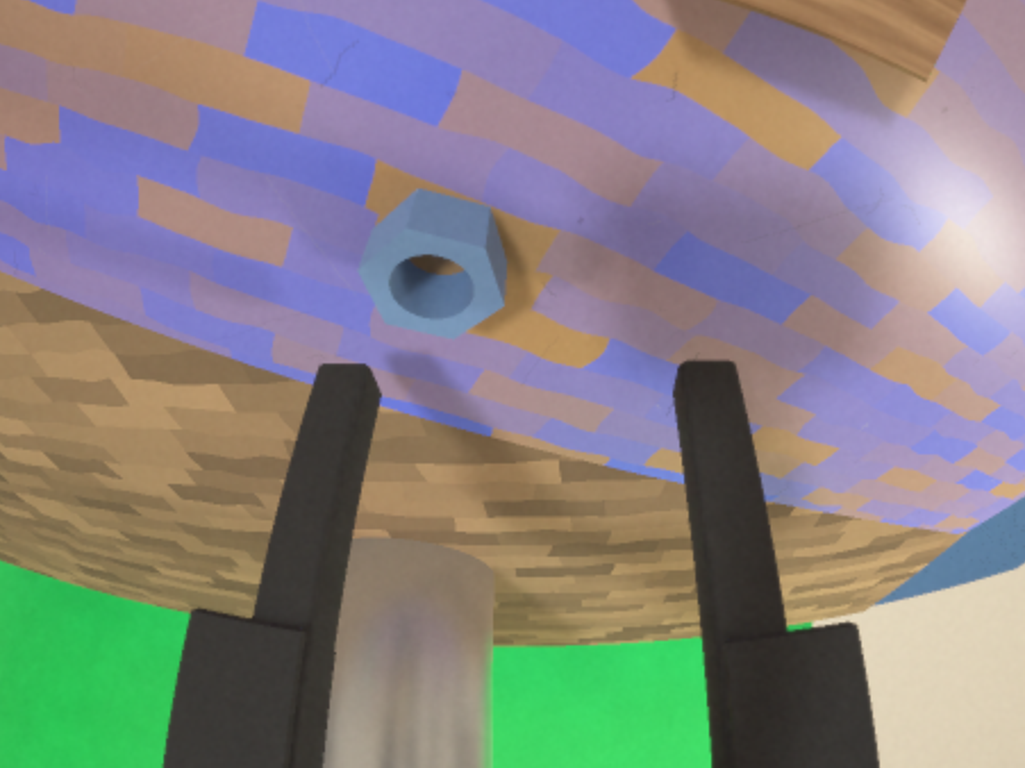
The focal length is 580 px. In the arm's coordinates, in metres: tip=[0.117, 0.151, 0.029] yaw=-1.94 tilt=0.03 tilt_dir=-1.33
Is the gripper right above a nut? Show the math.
Nut: at (432, 291)
Going straight down, the gripper lands at: (524, 312)
Error right in the picture ≈ -0.019 m
Error up in the picture ≈ 0.013 m
Picture right, in the arm's axes = (cos(yaw), sin(yaw)) = (cos(-1.94), sin(-1.94)) = (-0.361, -0.933)
Picture up, in the arm's axes = (-sin(yaw), cos(yaw)) = (0.933, -0.361)
Move = error right × picture right + error up × picture up = -0.019 × (-0.361, -0.933) + 0.013 × (0.933, -0.361) = (0.019, 0.013) m
Goal = tip + move = (0.117, 0.151) + (0.019, 0.013) = (0.136, 0.164) m
Distance to move = √(0.019² + 0.013²) = 0.023 m
Lined up (within 0.02 m)? 0.023 ≥ 0.02, so no
